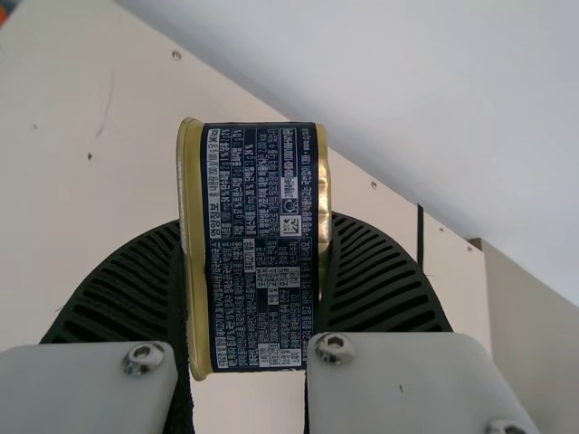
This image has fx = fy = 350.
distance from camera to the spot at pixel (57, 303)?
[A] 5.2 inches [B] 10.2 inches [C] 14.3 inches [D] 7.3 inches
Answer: [C]
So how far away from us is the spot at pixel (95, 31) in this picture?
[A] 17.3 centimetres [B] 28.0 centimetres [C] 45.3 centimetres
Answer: [C]
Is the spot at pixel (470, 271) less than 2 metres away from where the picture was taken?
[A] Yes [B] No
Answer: [A]
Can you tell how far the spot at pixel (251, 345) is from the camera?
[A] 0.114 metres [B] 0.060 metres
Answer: [A]
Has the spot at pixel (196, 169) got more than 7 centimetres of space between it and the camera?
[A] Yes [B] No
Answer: [A]
